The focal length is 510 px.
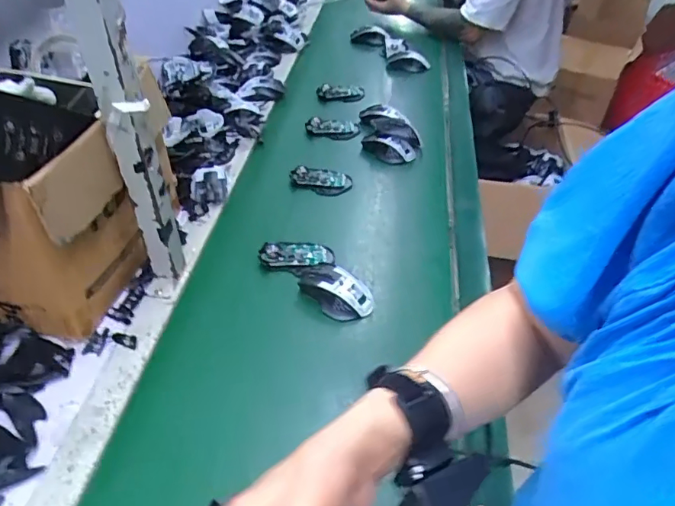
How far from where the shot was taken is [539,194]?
1.198 m

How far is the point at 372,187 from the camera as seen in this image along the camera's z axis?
0.944 metres

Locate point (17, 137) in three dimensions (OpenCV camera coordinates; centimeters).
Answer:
(-32.5, -11.8, 51.0)

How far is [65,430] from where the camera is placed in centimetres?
59.4

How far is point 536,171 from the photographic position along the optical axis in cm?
128.1

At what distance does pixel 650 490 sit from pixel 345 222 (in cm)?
68.4

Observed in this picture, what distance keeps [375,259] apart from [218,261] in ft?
0.803

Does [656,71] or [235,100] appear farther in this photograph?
[656,71]

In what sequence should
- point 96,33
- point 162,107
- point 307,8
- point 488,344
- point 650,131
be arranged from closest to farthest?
point 650,131 < point 488,344 < point 96,33 < point 162,107 < point 307,8

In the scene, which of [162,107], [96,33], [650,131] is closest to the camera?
[650,131]

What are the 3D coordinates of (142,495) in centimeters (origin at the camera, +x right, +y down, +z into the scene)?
(-26.7, 33.1, 69.4)

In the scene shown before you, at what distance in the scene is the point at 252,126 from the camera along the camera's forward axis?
1072mm

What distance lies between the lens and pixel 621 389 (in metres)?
0.228

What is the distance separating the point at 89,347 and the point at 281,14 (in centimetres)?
112.2

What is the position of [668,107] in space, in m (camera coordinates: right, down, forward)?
(0.168, -0.074, 0.259)

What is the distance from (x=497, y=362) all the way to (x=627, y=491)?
15.4 cm

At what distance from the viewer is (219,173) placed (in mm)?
924

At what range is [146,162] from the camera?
0.629 meters

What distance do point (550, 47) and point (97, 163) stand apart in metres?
1.399

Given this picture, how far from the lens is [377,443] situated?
31.0 cm

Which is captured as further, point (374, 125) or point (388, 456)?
point (374, 125)

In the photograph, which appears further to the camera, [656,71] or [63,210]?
[656,71]

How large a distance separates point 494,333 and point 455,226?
0.507 meters
